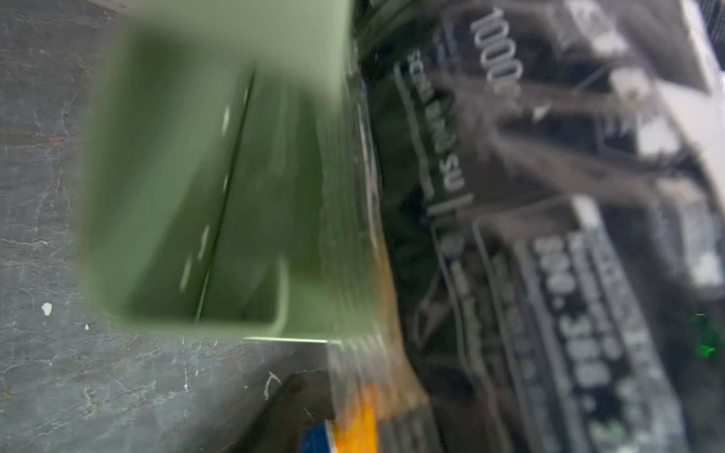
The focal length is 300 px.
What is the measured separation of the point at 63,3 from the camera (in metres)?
0.367

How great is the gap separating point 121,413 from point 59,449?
4.1 centimetres

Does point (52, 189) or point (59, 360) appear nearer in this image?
point (59, 360)

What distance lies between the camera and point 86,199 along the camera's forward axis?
0.322 meters

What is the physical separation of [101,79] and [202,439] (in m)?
0.376

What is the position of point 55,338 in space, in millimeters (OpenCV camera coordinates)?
(-266, 91, 285)

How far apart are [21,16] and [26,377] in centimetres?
35.0

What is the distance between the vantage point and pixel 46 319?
286 mm

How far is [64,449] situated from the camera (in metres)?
0.268

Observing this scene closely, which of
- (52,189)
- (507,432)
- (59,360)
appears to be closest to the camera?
(507,432)

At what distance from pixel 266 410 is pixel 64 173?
0.989ft

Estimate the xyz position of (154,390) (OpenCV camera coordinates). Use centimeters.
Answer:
(-19.2, 14.2, 29.9)

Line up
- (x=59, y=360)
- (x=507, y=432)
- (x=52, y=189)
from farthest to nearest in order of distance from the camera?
(x=52, y=189)
(x=59, y=360)
(x=507, y=432)

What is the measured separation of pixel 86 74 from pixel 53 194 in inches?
5.35

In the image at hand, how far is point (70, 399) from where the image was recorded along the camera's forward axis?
278 millimetres

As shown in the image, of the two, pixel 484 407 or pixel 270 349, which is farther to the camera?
pixel 270 349

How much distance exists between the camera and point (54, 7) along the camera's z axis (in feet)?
1.186

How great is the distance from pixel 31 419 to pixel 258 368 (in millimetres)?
171

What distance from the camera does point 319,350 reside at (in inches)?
14.19

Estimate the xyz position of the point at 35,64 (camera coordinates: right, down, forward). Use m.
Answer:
(-0.345, -0.160, 0.339)

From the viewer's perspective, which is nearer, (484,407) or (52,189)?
(484,407)

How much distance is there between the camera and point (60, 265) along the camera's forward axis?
0.300 metres

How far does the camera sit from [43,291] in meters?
0.291
